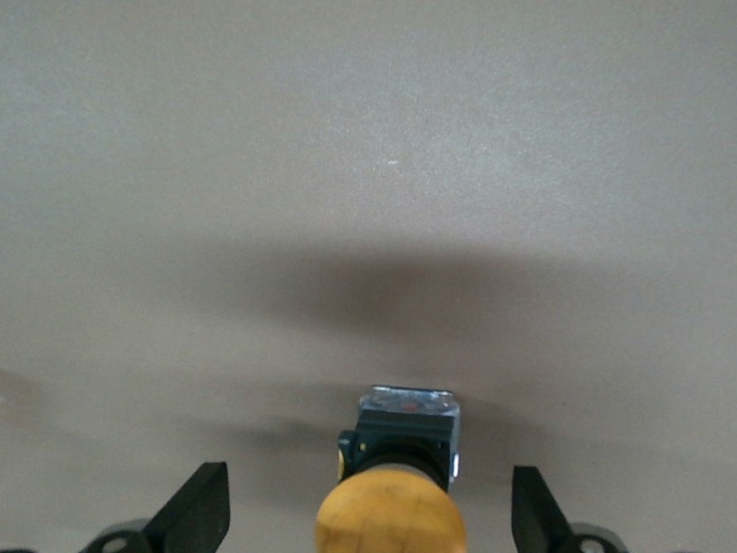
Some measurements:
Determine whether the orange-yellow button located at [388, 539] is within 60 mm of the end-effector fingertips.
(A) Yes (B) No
A

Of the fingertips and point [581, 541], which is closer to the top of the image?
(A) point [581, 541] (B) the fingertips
B

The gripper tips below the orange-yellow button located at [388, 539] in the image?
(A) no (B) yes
A

